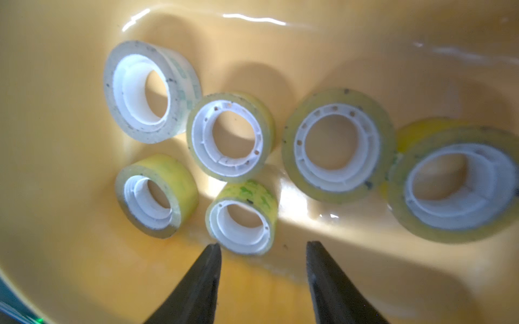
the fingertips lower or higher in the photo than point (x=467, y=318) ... higher
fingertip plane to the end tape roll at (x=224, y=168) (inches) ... 0.5
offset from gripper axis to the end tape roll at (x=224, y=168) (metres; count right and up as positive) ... -0.016, 0.045
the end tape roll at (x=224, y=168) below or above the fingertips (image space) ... above
